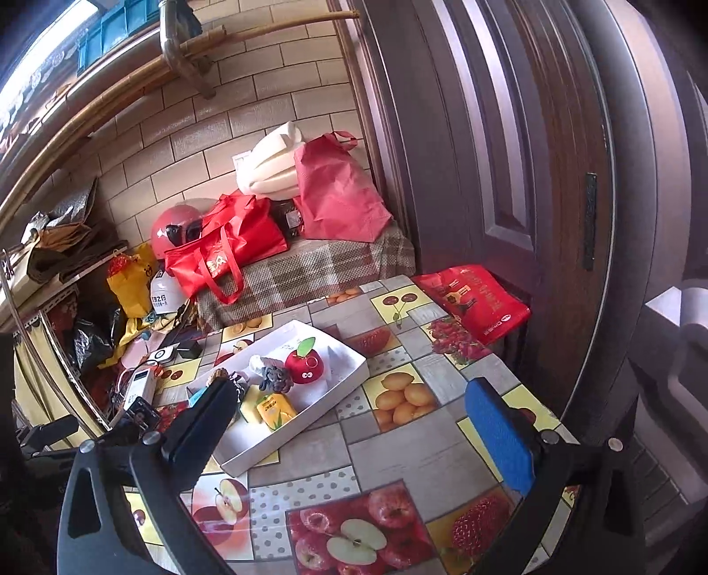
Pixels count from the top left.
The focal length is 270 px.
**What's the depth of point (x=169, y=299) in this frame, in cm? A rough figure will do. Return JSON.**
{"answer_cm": 87}

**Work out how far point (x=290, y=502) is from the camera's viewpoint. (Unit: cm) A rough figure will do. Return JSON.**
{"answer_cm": 29}

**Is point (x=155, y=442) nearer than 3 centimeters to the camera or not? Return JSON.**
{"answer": false}

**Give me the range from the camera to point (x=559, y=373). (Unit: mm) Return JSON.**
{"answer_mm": 412}

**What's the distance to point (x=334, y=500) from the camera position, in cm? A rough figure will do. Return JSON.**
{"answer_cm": 29}

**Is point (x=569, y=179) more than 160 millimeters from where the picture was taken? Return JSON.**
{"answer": true}

